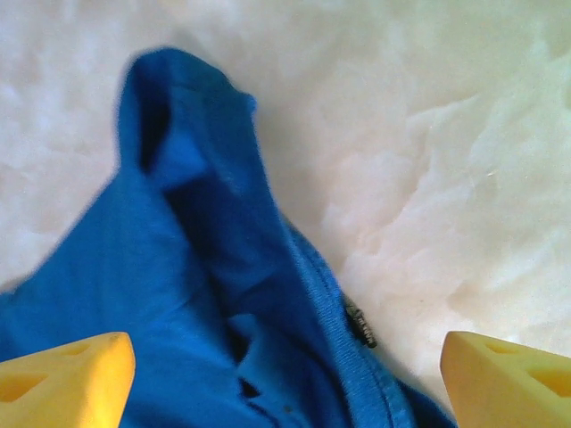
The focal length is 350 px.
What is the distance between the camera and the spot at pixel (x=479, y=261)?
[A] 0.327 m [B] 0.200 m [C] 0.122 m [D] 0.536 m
C
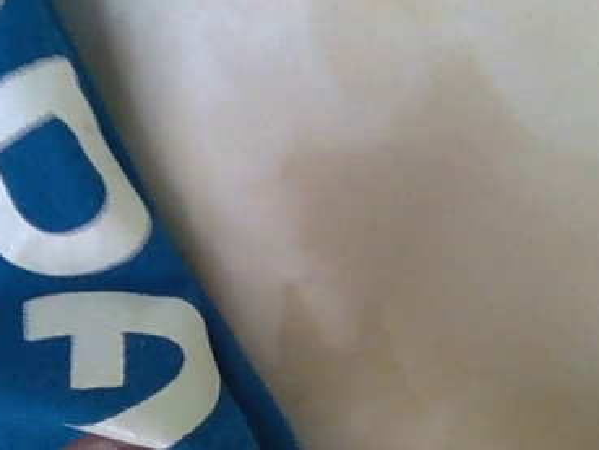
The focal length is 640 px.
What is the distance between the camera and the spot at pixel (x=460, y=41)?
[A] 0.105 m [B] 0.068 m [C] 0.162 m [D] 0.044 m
B
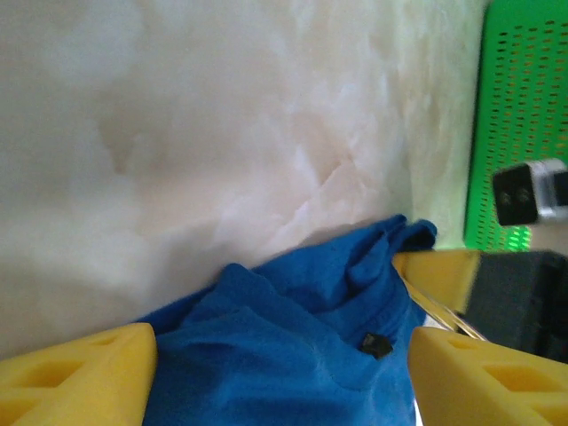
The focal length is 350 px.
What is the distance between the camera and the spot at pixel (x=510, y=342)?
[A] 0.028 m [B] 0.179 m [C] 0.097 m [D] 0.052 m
B
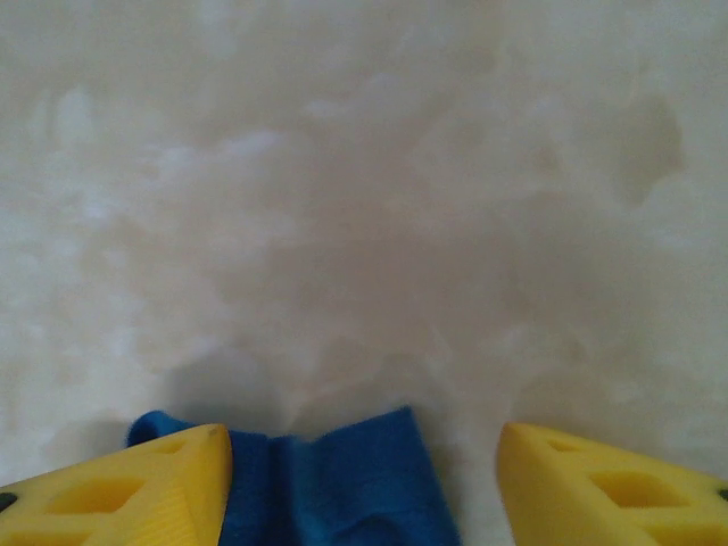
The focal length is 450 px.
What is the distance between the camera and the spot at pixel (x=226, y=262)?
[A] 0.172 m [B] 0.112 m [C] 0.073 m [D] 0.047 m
B
